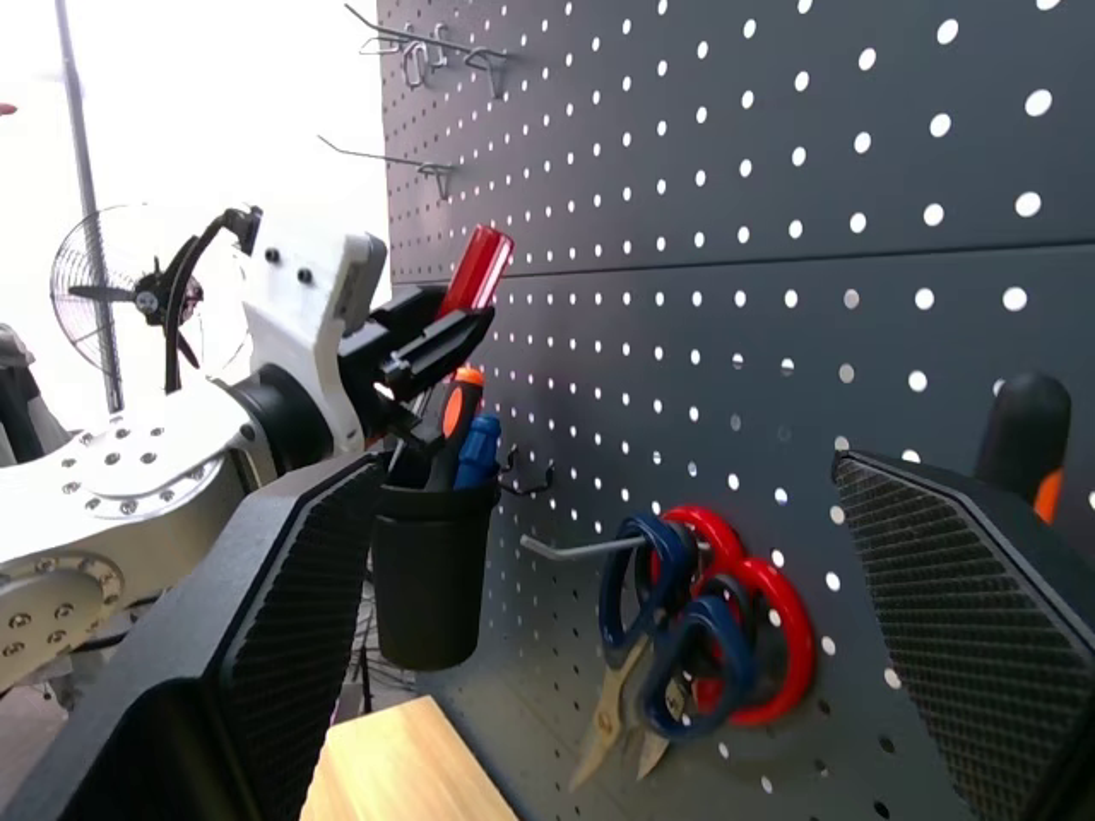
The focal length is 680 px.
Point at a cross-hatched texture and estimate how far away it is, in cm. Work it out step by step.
Position in the image: (994, 674)
Edges: (896, 480), (1051, 775)
Size in the image = sqrt((1051 - 896)^2 + (775 - 480)^2) = 333 px
True size ≈ 3.6 cm
Distance from the camera = focal length * true size / size in the image = 680 * 3.6 / 333 = 7.4 cm
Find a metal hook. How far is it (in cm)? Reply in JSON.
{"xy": [432, 170], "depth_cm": 50.8}
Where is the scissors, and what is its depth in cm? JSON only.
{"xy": [678, 620], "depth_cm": 25.0}
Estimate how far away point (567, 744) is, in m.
0.41
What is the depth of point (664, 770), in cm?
31.9
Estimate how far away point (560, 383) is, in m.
0.36
